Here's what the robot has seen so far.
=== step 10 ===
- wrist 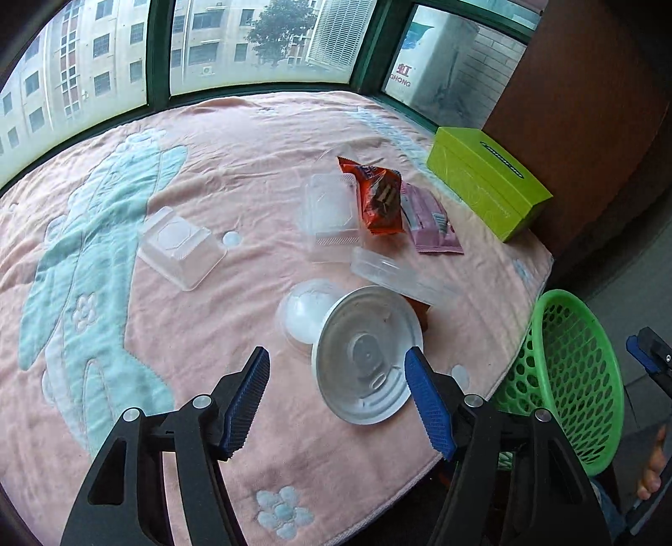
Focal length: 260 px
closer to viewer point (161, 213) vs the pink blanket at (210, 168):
point (161, 213)
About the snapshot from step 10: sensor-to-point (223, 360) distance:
172 mm
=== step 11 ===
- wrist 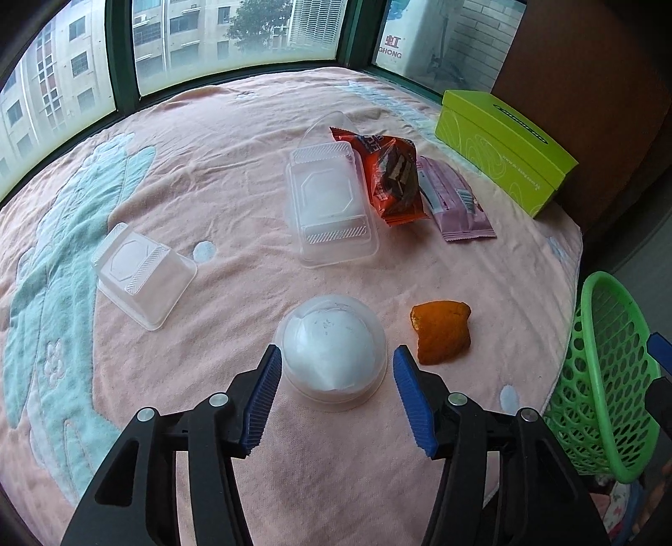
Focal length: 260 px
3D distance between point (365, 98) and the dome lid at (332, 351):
476 mm
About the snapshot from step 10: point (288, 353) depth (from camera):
187 mm
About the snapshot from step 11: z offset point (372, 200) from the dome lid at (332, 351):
60 mm
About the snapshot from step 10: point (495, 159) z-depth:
330 mm
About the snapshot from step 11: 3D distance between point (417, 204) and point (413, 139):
193 mm
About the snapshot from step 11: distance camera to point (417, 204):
197 mm
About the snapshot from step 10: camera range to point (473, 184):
355 mm
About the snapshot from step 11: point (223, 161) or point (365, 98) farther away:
point (365, 98)
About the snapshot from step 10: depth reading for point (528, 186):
309 mm
